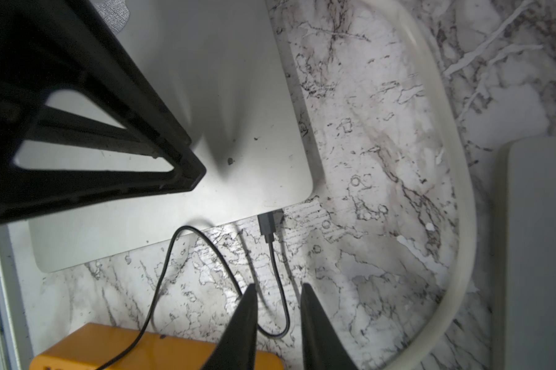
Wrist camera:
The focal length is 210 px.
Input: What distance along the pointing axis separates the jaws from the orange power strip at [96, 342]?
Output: Around 0.015 m forward.
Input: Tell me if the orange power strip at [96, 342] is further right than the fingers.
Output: no
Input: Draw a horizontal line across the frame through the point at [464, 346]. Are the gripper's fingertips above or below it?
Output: The gripper's fingertips appear above the point at [464, 346] in the frame.
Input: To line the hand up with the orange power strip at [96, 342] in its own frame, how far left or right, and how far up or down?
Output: Go 0.124 m left and 0.065 m down.
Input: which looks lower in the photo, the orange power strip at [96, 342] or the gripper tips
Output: The orange power strip at [96, 342] is lower in the photo.
